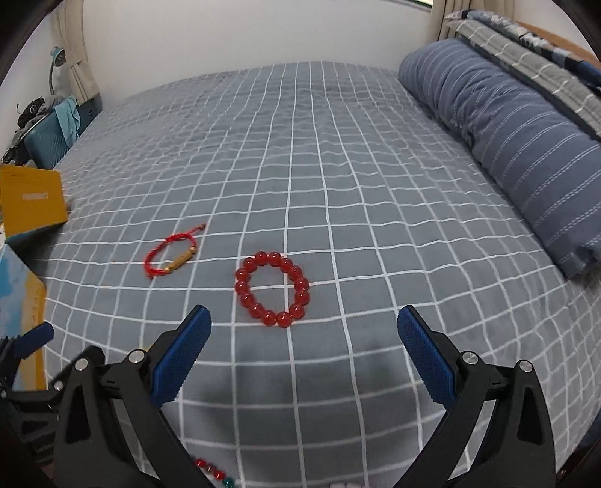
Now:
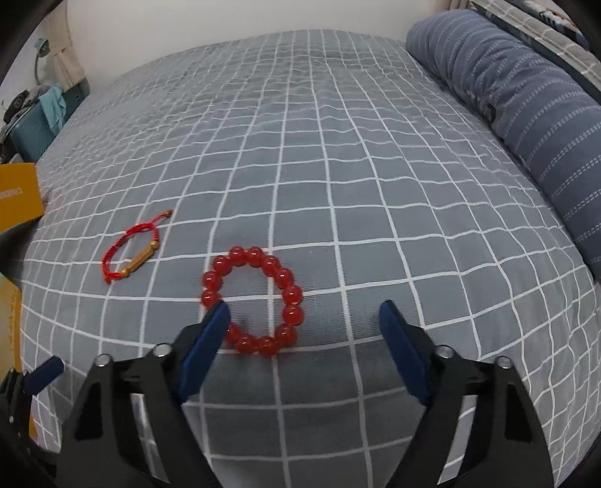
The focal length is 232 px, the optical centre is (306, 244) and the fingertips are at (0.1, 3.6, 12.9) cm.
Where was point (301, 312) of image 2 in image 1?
[308, 295]
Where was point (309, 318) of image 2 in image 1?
[314, 300]
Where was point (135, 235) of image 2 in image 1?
[173, 242]
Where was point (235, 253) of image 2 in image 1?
[260, 256]
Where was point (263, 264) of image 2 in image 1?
[281, 263]
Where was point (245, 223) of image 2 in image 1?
[265, 236]
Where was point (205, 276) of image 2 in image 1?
[238, 271]
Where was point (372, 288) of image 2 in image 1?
[357, 280]
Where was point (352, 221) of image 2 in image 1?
[344, 235]
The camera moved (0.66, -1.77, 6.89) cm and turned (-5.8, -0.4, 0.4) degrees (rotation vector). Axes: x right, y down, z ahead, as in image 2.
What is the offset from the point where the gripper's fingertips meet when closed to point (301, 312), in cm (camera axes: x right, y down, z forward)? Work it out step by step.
Match in image 1: (308, 295)
Lens distortion: small
With the camera's turn undone = (308, 295) rotated by (5.8, 0.4, -0.4) degrees = (310, 271)
Shift in y = 271 - 312 = -41 px
Pixels from centre = 271 - 244 = 27 px
Depth = (focal length · move down - pixels from centre · move ahead) / shift = (232 · (-1.77) - 27 · 6.89) / (-41) = (-410.64 - 186.03) / (-41) = -596.67 / (-41) = 14.6 cm
Right of the camera = (x - centre x) · depth / focal length = (301 - 306) · 14.6 / 232 = -0.3 cm
Down from the camera = (y - centre y) · depth / focal length = (312 - 244) · 14.6 / 232 = 4.3 cm
From the fingertips = (right, down, depth) - fingertips = (-0.3, 4.3, 14.6) - (0.1, 3.6, 12.9) = (-0.4, 0.7, 1.7) cm
Would the fingertips close on that exact spot? maybe
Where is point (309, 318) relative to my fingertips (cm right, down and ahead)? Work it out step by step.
Match in image 1: (314, 300)
Lens distortion: small
With the camera's turn undone = (314, 300) rotated by (5.8, 0.4, -0.4) degrees = (316, 276)
Shift in y = 276 - 318 = -42 px
Pixels from centre = 276 - 244 = 32 px
Depth = (focal length · move down - pixels from centre · move ahead) / shift = (232 · (-1.77) - 32 · 6.89) / (-42) = (-410.64 - 220.48) / (-42) = -631.12 / (-42) = 15.0 cm
Right of the camera ≈ 0.2 cm
Down from the camera ≈ 5.0 cm
From the fingertips = (right, down, depth) - fingertips = (0.2, 5.0, 15.0) - (0.1, 3.6, 12.9) = (0.1, 1.4, 2.1) cm
Would the fingertips close on that exact spot? no
